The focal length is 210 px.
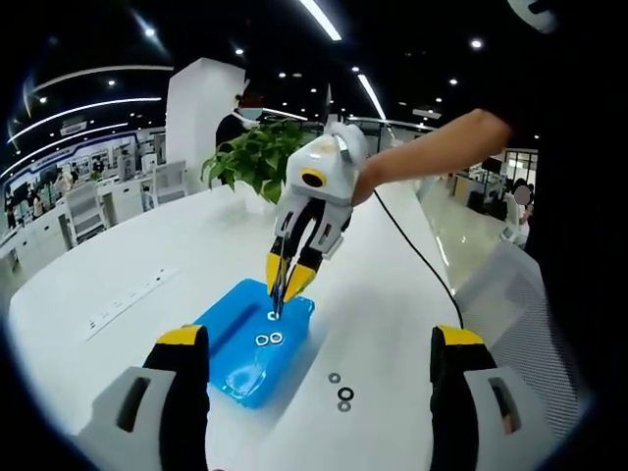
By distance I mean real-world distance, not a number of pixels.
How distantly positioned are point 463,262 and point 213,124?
4.160 m

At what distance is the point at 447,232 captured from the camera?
2867 millimetres

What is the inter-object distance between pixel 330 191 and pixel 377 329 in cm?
22.1

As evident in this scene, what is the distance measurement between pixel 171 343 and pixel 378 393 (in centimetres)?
23.5

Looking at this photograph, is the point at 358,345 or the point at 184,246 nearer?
the point at 358,345

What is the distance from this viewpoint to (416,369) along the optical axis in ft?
0.712

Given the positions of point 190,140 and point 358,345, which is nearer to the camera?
point 358,345

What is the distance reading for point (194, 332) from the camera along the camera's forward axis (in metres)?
0.083

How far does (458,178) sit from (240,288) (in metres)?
5.530

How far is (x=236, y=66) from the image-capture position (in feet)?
8.541

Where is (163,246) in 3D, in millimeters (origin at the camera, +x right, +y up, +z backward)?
(-443, -31, -473)

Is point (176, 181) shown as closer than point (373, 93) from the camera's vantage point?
Yes

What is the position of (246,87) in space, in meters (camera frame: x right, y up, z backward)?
(-1.367, 2.844, -3.055)

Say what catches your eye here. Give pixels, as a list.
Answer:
- small ring (273, 315)

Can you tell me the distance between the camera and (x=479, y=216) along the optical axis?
12.500 feet

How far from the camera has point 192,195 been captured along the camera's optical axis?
1003mm

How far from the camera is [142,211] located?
1848mm

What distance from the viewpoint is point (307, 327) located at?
0.276 meters
